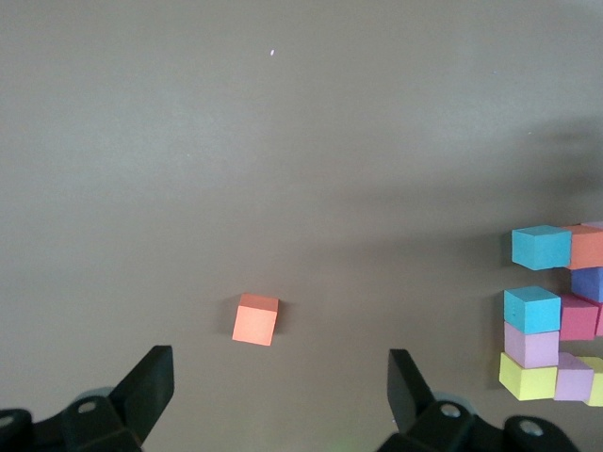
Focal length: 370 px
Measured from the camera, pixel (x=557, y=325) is 0.607 metres away.
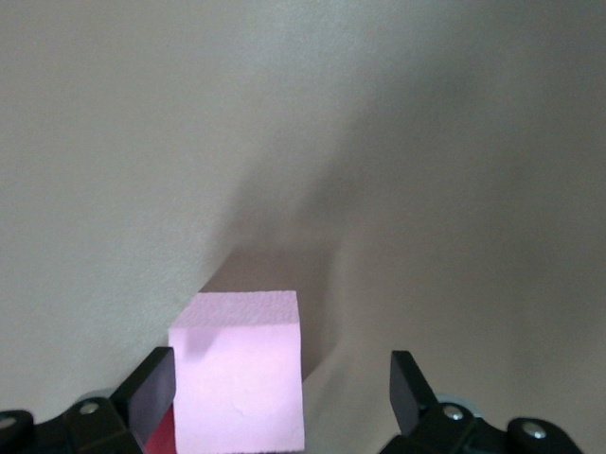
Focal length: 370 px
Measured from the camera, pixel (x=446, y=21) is 0.210 metres away.
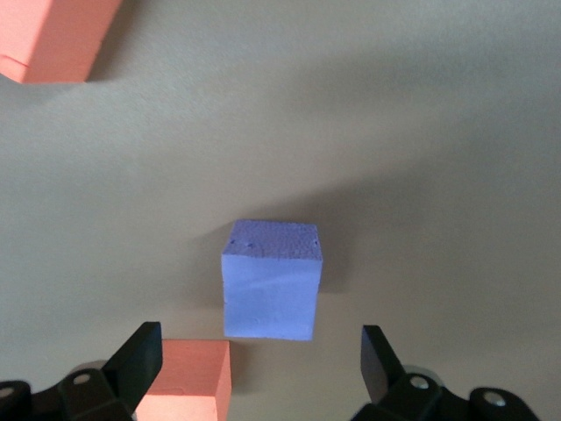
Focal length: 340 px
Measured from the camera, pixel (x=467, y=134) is 0.233 metres away.
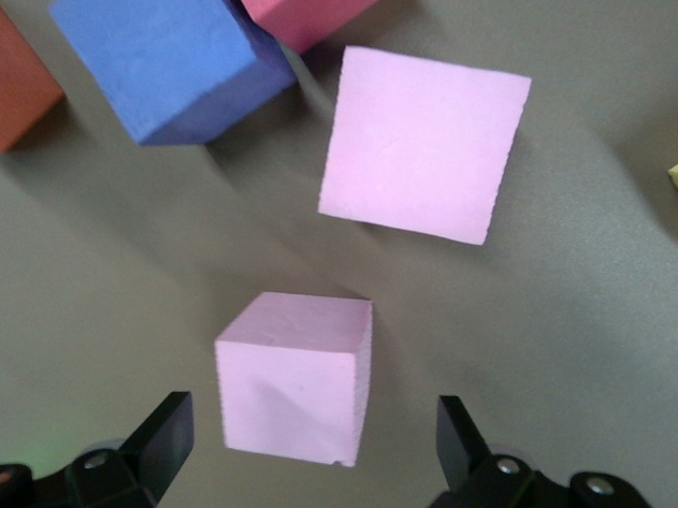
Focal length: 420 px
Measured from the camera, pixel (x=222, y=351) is 0.186 metres away.
